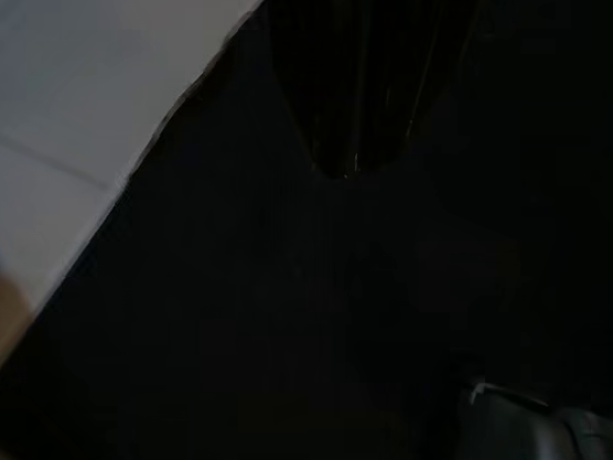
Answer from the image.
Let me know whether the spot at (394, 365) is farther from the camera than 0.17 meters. yes
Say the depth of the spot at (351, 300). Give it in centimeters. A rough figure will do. The spot at (351, 300) sits about 45 centimeters away.
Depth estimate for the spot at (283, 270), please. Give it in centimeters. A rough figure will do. Maybe 46 centimeters.
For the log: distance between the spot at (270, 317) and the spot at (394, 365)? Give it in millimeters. About 131 millimeters, straight-line.
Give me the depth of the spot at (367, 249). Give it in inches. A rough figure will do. Close to 19 inches.
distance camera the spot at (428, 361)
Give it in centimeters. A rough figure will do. The camera is 43 centimeters from the spot at (428, 361).
